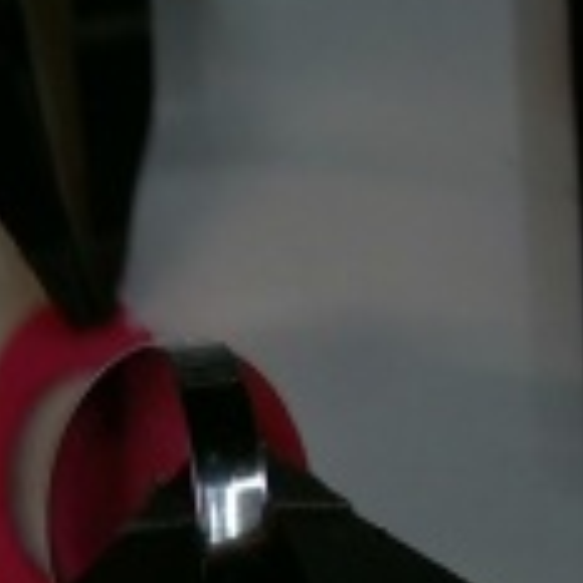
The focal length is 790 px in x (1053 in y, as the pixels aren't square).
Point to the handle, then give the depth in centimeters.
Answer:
(213, 510), 10.9 centimeters

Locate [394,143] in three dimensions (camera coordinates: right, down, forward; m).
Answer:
(0.033, -0.036, 0.272)

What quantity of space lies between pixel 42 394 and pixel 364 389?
10.4cm

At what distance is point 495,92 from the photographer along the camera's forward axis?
0.280 meters

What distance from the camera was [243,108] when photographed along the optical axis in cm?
26.4

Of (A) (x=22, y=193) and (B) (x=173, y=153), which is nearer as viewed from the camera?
(A) (x=22, y=193)

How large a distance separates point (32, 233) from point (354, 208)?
106mm

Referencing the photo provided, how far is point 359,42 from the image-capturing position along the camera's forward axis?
10.78 inches

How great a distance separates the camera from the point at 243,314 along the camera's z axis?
257 mm

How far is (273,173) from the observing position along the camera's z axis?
0.865 ft

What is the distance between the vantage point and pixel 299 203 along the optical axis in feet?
0.866

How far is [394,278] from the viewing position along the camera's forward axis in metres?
0.267

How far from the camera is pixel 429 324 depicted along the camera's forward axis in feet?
0.878

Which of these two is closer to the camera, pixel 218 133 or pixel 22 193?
pixel 22 193

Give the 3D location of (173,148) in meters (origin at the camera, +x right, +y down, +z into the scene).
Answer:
(-0.039, -0.035, 0.258)

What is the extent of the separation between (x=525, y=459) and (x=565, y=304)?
41 mm

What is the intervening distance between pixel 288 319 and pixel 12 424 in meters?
0.092

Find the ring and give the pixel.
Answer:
(37, 469)
